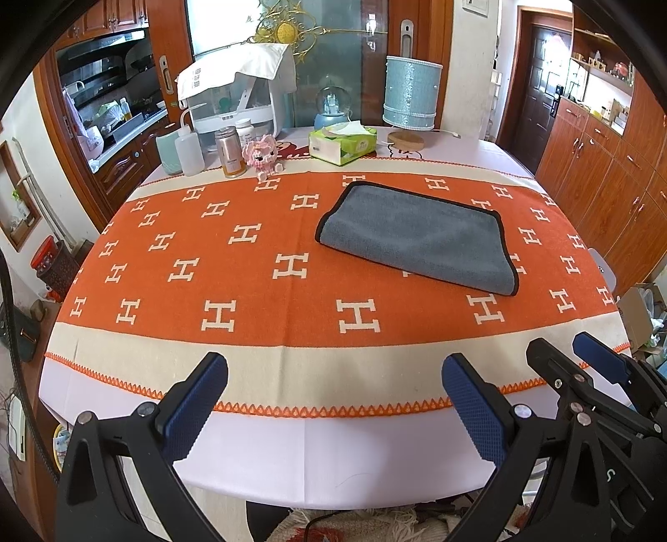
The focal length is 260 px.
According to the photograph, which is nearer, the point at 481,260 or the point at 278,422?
the point at 278,422

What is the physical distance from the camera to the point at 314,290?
1.044 ft

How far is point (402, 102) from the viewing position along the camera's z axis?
46.7 centimetres

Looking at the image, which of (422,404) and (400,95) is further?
(400,95)

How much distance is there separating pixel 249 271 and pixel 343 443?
0.810 ft

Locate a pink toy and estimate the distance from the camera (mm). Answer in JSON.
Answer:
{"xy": [263, 154], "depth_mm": 454}

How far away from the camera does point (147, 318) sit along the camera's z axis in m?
0.295

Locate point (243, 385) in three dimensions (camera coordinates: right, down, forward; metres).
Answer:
(-0.094, 0.109, 0.246)

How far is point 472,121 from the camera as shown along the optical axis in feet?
2.101

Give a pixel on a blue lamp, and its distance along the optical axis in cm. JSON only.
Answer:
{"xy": [411, 100], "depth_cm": 45.6}

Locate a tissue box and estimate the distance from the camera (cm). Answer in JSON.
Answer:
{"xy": [342, 144], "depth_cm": 46.7}

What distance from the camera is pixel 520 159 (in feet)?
7.249

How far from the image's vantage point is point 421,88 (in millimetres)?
431

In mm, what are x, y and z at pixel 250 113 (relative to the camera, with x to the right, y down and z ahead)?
(-207, -431, 528)

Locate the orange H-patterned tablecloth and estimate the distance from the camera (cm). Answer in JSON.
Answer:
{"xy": [250, 267], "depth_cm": 34.5}

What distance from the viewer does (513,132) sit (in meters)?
2.179

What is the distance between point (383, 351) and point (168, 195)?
566 mm

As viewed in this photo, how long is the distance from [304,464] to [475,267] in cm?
31.5

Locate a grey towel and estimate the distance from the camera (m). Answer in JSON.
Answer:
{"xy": [417, 238], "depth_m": 0.353}

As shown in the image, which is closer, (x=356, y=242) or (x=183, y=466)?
(x=183, y=466)

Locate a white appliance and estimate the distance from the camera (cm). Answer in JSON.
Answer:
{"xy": [238, 96], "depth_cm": 51.2}

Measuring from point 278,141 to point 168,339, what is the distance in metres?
0.584

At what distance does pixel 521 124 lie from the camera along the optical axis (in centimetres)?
200.9
